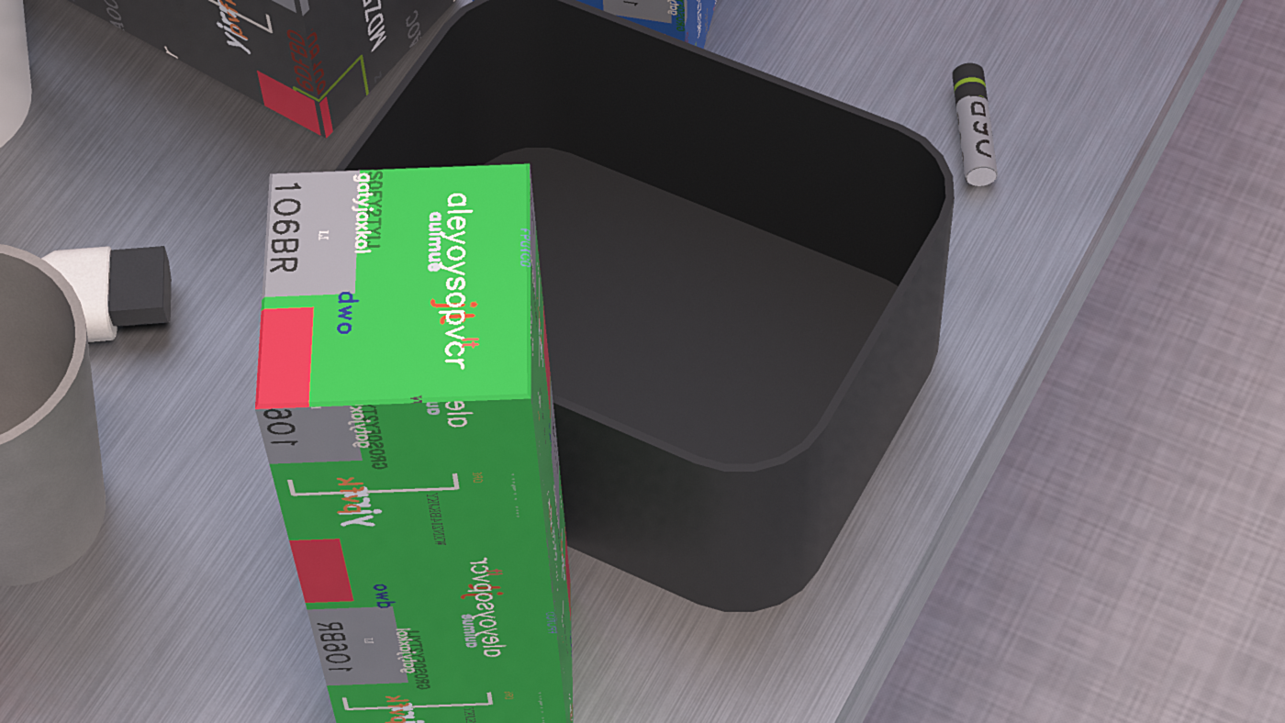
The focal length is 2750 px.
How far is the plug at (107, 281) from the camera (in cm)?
86.7
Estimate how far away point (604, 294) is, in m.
0.86
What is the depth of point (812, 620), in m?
0.80
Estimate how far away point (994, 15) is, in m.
0.93
